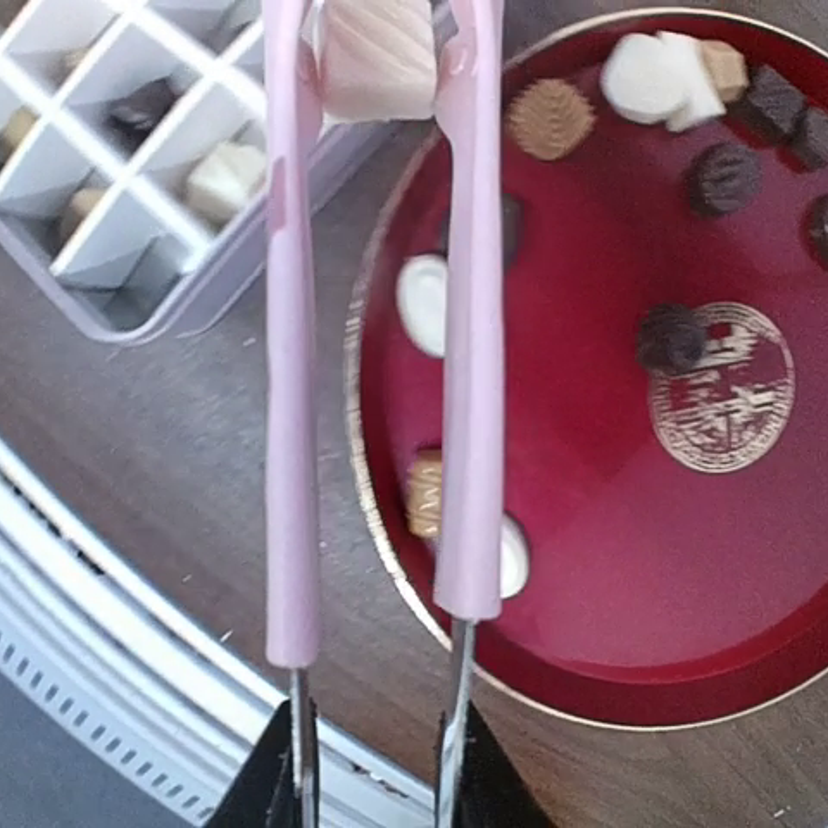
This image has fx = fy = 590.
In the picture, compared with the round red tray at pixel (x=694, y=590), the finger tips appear lower.
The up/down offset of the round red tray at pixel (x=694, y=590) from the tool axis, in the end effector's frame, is 7.7 cm down.
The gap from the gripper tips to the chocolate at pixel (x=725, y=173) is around 21.5 cm.
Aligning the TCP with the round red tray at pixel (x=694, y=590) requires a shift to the right.
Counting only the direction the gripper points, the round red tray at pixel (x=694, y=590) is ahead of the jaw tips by 11.2 cm.
